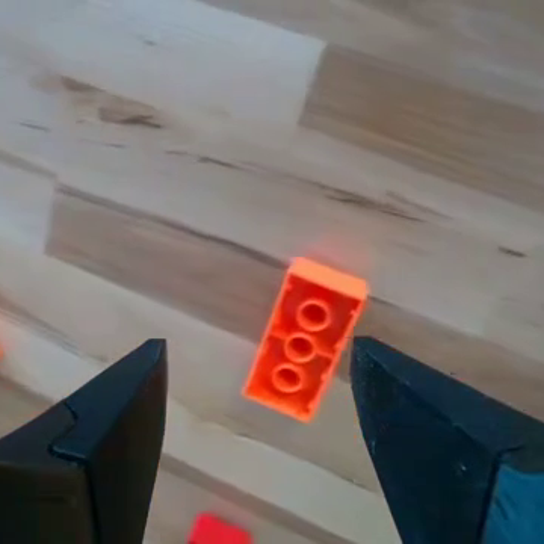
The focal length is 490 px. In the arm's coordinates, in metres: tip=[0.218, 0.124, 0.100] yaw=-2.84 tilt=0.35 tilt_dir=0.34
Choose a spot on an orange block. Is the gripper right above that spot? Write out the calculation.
Orange block: pixel (321, 301)
Where the gripper would land: (335, 226)
Gap right in the image ~ 0.000 m
Gap up in the image ~ -0.024 m
Image right, in the arm's axes = (cos(yaw), sin(yaw)) = (cos(-2.84), sin(-2.84)) = (-0.955, -0.297)
Image up, in the arm's axes = (-sin(yaw), cos(yaw)) = (0.297, -0.955)
Move = gap right * image right + gap up * image up = 0.000 * (-0.955, -0.297) + (-0.024) * (0.297, -0.955) = (-0.007, 0.023) m
Target = tip + move = (0.218, 0.124) + (-0.007, 0.023) = (0.211, 0.147) m
Length of the move = sqrt((-0.007)**2 + 0.023**2) = 0.024 m
Lined up (within 0.02 m)? 0.024 >= 0.02, so no
